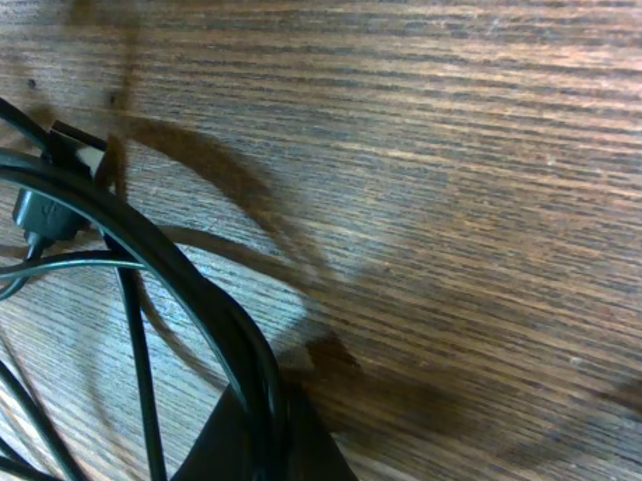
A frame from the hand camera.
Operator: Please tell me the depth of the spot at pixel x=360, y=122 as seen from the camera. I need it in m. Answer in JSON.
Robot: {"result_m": 0.074}
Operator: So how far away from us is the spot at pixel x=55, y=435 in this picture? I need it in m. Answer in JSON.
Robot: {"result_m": 0.145}
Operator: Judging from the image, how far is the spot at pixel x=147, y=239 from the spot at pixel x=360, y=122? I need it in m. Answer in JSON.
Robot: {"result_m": 0.043}
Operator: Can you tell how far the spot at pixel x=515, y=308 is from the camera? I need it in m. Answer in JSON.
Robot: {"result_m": 0.073}
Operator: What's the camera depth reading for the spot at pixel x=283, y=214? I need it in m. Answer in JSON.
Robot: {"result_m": 0.085}
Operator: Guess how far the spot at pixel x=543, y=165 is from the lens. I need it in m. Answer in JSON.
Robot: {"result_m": 0.066}
